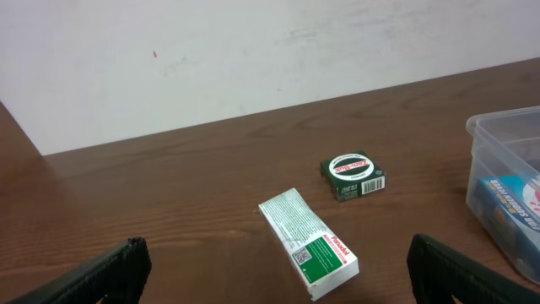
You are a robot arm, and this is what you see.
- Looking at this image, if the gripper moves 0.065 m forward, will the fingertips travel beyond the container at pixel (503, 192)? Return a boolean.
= false
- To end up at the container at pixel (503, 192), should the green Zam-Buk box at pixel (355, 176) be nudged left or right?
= right
